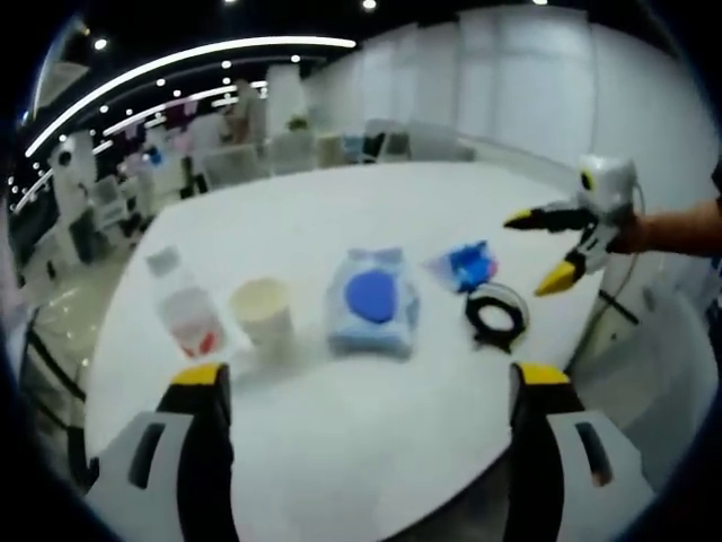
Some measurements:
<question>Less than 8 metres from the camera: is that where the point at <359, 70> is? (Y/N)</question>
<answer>Y</answer>
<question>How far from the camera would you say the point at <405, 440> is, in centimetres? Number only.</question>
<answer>19.3</answer>
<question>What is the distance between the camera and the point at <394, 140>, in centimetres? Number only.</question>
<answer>225.1</answer>
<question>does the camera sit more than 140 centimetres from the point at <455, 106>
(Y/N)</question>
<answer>Y</answer>
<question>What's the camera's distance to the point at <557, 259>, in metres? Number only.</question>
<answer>0.491</answer>
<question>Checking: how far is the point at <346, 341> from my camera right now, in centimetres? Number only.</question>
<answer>28.1</answer>
